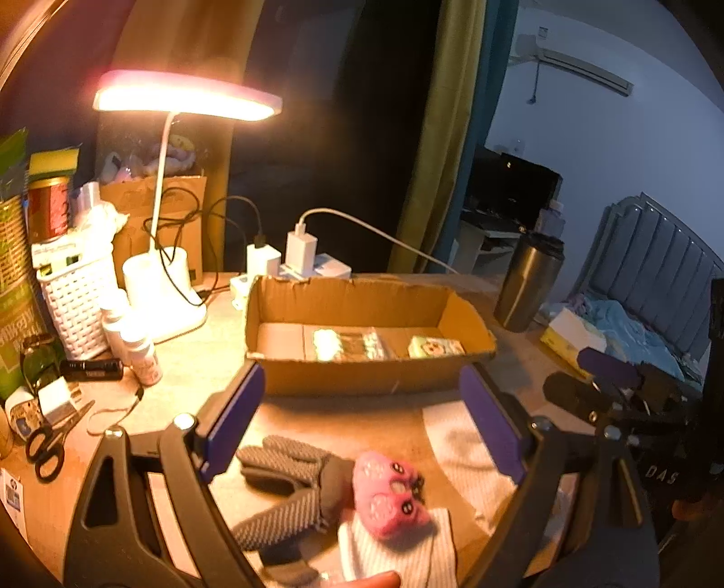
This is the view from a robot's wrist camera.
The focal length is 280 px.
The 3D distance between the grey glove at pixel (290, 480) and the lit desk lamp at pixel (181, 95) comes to 27.9 centimetres.
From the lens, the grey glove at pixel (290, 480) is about 16.0 centimetres away.
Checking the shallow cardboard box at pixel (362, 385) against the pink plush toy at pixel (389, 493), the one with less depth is the pink plush toy.
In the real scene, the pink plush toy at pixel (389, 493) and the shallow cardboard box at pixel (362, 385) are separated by 11.3 centimetres, point to point.
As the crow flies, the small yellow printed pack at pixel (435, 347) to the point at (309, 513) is 22.9 centimetres.
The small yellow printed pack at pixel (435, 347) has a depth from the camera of 31.4 centimetres.
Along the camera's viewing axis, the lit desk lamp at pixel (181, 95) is 12.1 centimetres out.
